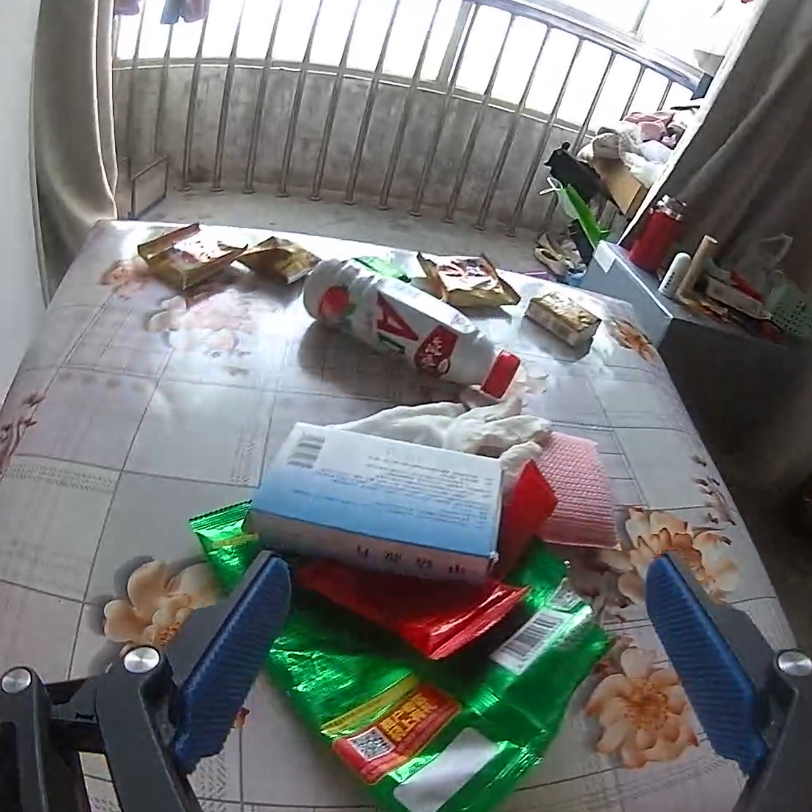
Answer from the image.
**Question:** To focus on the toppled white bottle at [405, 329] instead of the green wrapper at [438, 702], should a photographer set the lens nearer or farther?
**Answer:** farther

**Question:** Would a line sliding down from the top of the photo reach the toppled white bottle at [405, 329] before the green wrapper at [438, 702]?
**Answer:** yes

